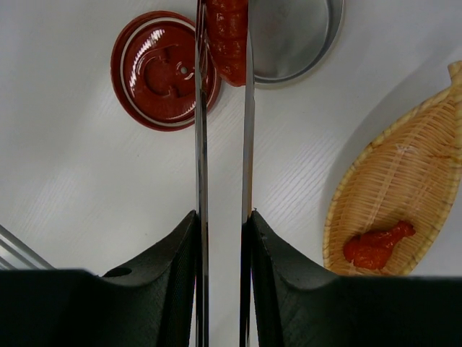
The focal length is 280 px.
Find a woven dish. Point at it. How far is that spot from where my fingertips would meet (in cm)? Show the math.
Where the fingertips would meet: at (223, 214), depth ≈ 14.9 cm
Woven dish: at (405, 177), depth ≈ 28.4 cm
Ahead = object depth − fingertip depth = 28.4 − 14.9 = 13.5 cm
Right of the fingertips ≈ 18.1 cm
Down from the fingertips ≈ -1.9 cm
Distance = √(ahead² + right² + down²) = √(13.5² + 18.1² + (-1.9)²) = 22.7 cm
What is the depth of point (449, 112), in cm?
23.2
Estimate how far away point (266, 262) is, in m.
0.08
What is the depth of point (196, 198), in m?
0.34
